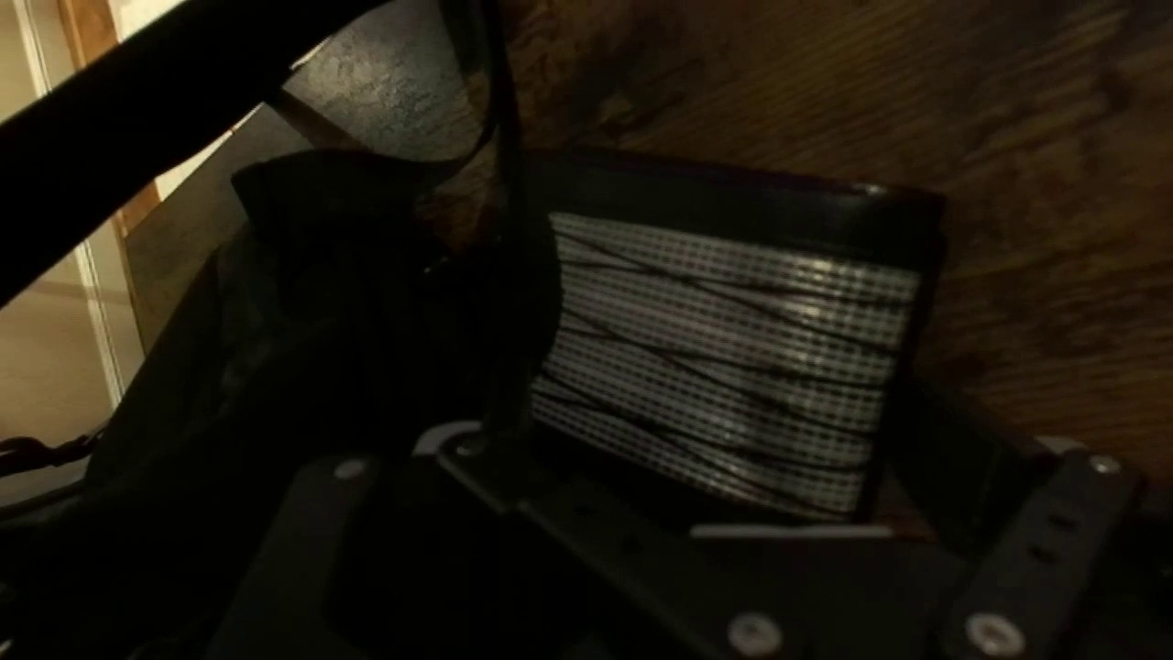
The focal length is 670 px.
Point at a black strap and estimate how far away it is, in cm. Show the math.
Pixel: (166, 110)
Opposite edges: (112, 50), (194, 153)
Apparent span = √((194 − 112)² + (153 − 50)²) = 132 px
True span ≈ 4.6 cm
Depth = focal length × true span / apparent span = 670 × 4.6 / 132 = 23.3 cm
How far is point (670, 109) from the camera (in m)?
0.187
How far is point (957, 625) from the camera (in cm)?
7.2
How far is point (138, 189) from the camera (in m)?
0.244
